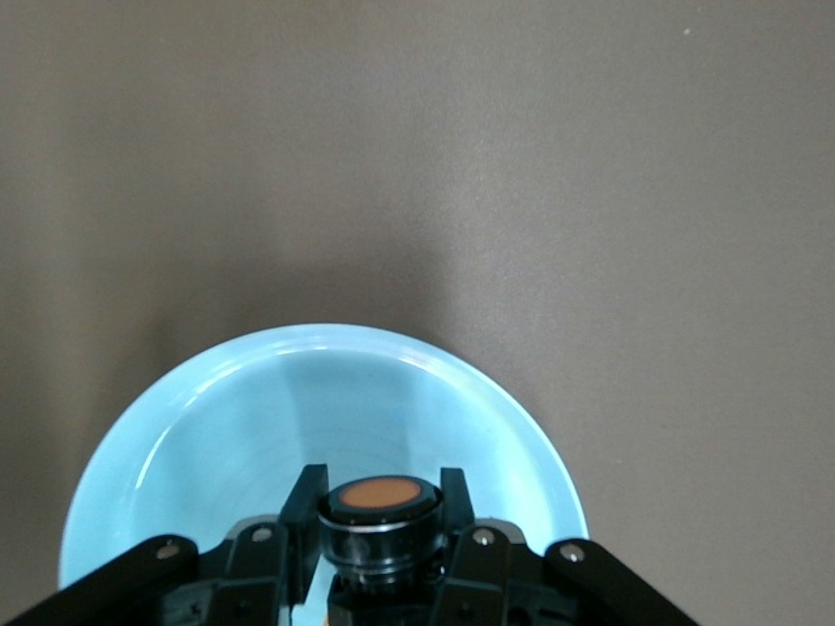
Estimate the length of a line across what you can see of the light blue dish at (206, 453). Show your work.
Actual size ≈ 15.7 cm
Edge pixels: (90, 462), (540, 430)
Size in the image = √((540 - 90)² + (462 - 430)²) = 451 px
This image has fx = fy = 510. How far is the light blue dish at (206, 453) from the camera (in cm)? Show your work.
Depth = focal length × actual size / size in the image = 510 × 15.7 / 451 = 17.8 cm
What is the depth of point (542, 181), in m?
0.187
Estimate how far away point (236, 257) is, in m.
0.187
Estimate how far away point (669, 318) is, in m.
0.191
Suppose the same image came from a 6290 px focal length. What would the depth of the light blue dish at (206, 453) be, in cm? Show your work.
Depth = focal length × actual size / size in the image = 6290 × 15.7 / 451 = 219.0 cm
